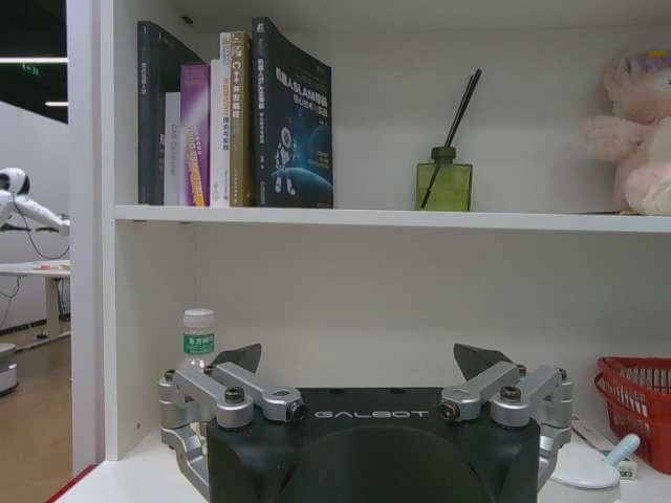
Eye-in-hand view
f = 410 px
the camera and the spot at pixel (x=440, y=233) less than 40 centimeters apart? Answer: Nope
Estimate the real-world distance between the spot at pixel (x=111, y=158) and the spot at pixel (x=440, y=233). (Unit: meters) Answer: 0.502 meters
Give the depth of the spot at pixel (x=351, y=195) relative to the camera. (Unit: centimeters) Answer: 70.9 centimeters
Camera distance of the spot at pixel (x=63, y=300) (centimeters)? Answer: 411.9 centimeters
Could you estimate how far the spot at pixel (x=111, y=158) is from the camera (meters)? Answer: 0.511 meters
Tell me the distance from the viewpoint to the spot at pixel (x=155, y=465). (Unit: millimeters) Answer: 530 millimeters
